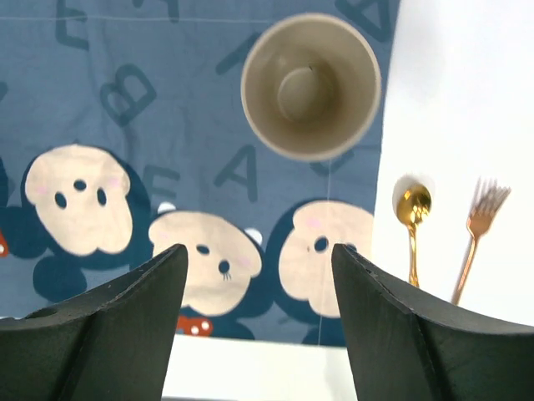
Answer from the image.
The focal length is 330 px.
Where along the depth axis is the gold spoon, counting from the camera (inches)? A rough figure will do.
Around 13 inches.

How far is the beige cup displaced sideways from the gripper fingers (inches)? A rough figure will do.
2 inches to the right.

Sideways distance, fingertips to the gold fork (inches)? A rough figure will do.
9 inches to the right.

What forward distance along the approach axis separates the fingertips from the gold fork (inches)? A rough figure will do.
Around 6 inches.

How far must I push the gripper forward so the fingertips line up with the beige cup (inches)? A rough figure will do.
Around 9 inches.

